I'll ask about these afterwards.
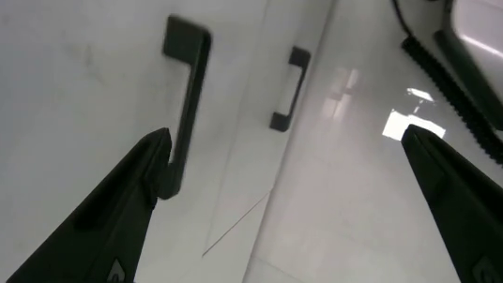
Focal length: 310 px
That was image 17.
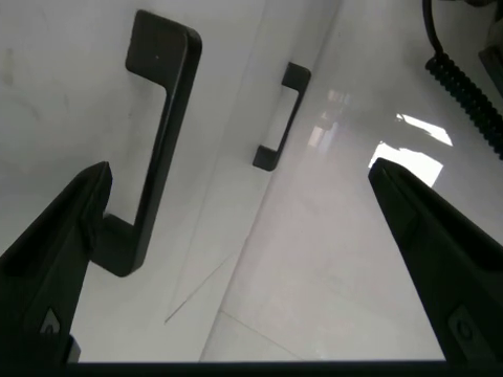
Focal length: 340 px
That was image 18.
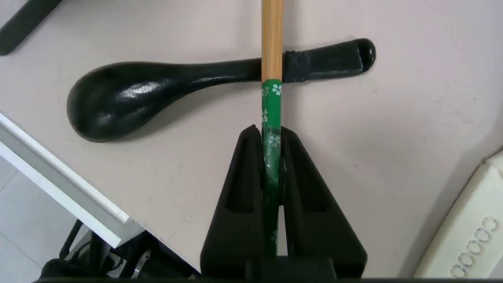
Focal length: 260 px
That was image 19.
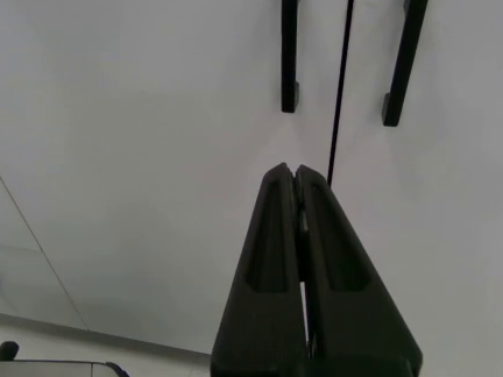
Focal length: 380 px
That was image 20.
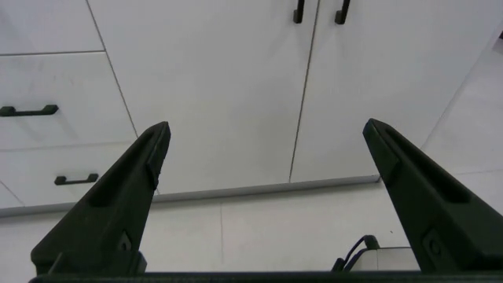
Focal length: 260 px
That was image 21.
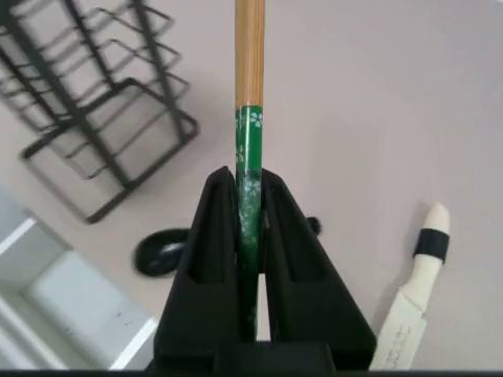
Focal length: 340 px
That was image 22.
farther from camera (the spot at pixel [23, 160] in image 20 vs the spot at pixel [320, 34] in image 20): The spot at pixel [23, 160] in image 20.
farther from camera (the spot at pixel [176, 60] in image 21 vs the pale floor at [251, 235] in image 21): The pale floor at [251, 235] in image 21.
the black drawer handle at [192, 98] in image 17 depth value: 7.0in.
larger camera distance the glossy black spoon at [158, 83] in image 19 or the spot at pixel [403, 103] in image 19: The spot at pixel [403, 103] in image 19.
